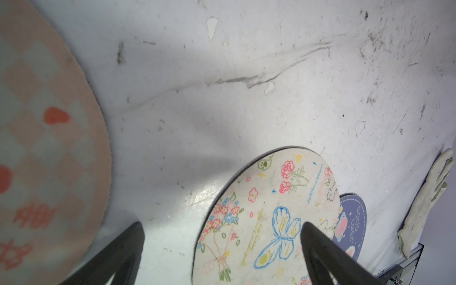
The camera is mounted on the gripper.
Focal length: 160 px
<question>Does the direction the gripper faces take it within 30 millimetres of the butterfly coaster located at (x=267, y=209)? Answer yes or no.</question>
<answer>no</answer>
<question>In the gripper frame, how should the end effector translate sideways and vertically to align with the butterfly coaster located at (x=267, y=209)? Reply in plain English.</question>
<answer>The sideways and vertical offset from the gripper's axis to the butterfly coaster located at (x=267, y=209) is 1.5 inches right and 1.1 inches down.</answer>
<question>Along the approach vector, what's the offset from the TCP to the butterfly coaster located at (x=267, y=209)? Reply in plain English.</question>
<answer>The forward distance from the fingertips along the gripper's axis to the butterfly coaster located at (x=267, y=209) is 1.5 inches.</answer>
